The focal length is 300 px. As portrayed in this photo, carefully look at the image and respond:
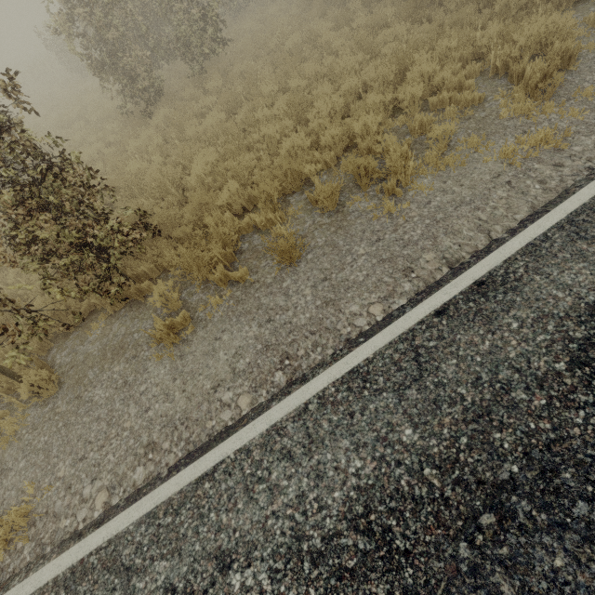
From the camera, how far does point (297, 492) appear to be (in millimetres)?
2744

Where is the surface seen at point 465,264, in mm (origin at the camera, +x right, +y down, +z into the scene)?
(2061, -405, 3654)

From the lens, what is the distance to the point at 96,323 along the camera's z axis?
17.3 ft

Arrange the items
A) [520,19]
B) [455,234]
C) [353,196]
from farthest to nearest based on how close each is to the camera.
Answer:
[520,19], [353,196], [455,234]

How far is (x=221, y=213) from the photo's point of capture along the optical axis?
19.5 feet

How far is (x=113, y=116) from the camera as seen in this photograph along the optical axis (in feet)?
39.2

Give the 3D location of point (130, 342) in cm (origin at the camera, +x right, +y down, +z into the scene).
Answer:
(-270, 73, 481)

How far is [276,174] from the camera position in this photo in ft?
18.2

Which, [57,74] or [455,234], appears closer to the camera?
[455,234]

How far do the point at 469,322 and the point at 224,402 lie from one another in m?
2.96

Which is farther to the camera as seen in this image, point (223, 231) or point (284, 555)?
point (223, 231)

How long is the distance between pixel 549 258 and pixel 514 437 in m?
2.03

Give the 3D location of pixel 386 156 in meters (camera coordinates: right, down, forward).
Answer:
(1.49, -2.36, 4.98)

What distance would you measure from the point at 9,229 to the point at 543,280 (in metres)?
6.65

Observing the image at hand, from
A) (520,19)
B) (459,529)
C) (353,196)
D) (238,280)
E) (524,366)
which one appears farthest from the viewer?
(520,19)

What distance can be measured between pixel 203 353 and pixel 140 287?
2014 mm

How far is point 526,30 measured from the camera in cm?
521

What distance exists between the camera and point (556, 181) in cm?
399

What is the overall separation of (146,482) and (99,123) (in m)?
15.0

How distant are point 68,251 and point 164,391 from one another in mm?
2382

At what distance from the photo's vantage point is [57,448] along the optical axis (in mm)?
4094

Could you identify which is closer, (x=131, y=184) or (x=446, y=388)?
(x=446, y=388)

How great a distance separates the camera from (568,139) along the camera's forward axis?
4.37 m
